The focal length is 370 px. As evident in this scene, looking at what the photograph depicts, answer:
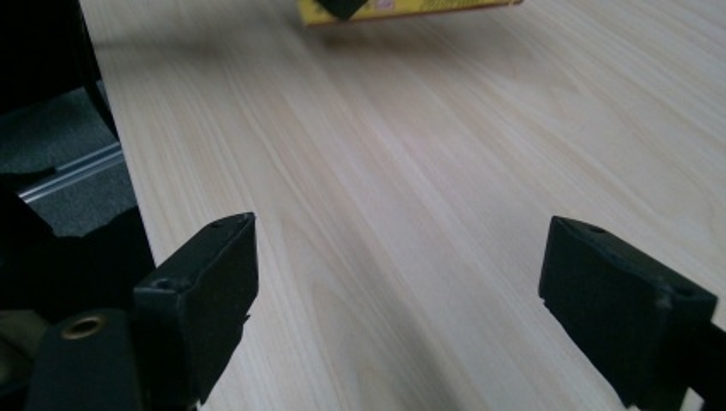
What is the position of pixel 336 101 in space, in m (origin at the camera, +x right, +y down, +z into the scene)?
(-0.017, -0.067, 0.240)

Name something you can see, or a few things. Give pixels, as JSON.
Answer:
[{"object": "box", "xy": [411, 7]}]

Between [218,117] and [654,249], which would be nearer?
[654,249]

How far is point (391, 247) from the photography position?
0.186 meters

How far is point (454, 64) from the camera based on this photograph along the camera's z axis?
24.6cm

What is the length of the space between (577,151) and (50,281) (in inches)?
14.72

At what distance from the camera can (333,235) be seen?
0.629 feet

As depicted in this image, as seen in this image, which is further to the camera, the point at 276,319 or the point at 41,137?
the point at 41,137

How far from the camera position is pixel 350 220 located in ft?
0.641

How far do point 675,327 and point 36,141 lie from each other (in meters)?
1.416

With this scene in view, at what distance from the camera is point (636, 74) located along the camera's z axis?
225 millimetres

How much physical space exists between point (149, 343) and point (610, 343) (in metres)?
0.087

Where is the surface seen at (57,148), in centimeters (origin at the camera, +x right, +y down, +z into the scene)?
(-85.9, -16.1, 103.9)

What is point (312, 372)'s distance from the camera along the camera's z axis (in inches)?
6.30

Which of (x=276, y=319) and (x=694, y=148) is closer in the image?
(x=276, y=319)

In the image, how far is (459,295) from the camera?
170mm

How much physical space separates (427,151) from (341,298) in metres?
0.096

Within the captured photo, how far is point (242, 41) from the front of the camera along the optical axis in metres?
0.281
